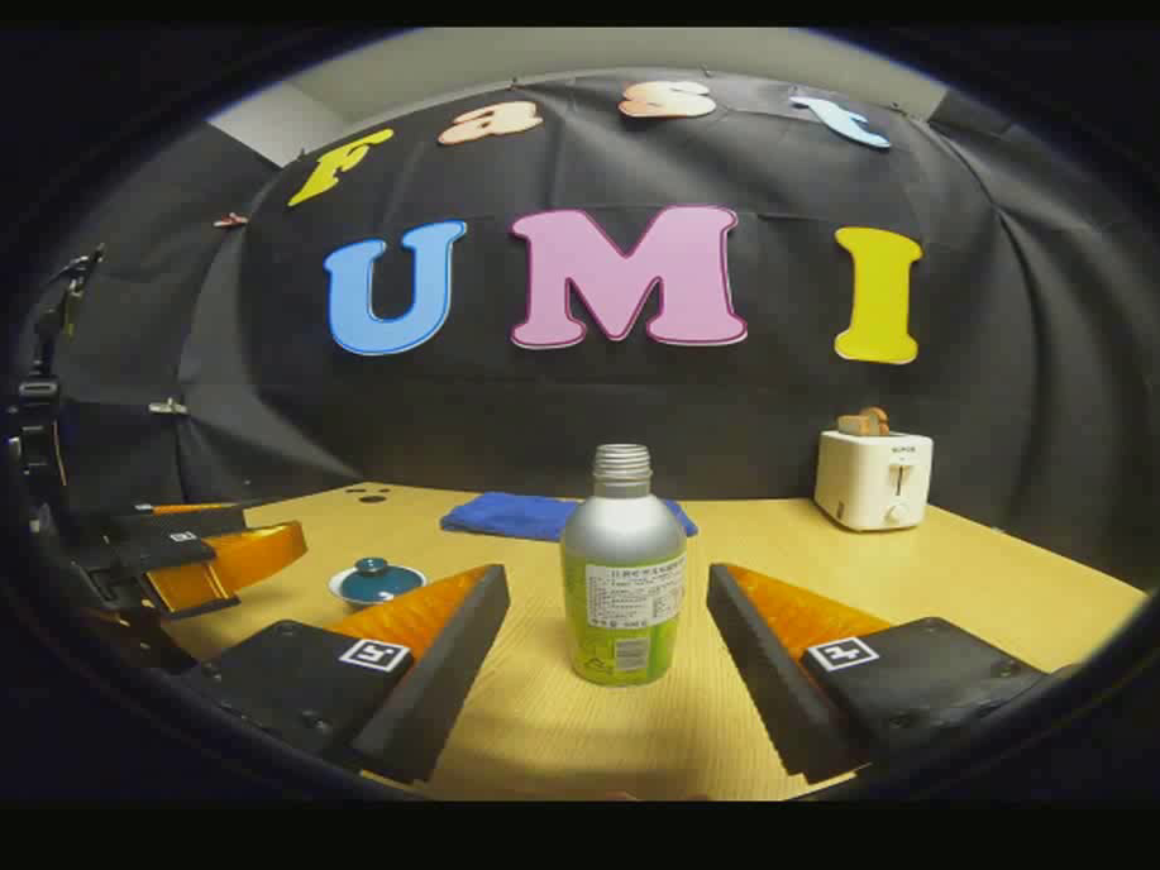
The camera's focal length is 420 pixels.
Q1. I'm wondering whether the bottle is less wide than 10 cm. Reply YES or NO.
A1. YES

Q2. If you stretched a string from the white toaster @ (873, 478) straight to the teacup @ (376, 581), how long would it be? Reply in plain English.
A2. Looks like 56.7 cm.

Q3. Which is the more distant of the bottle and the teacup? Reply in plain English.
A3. The farther one is the teacup.

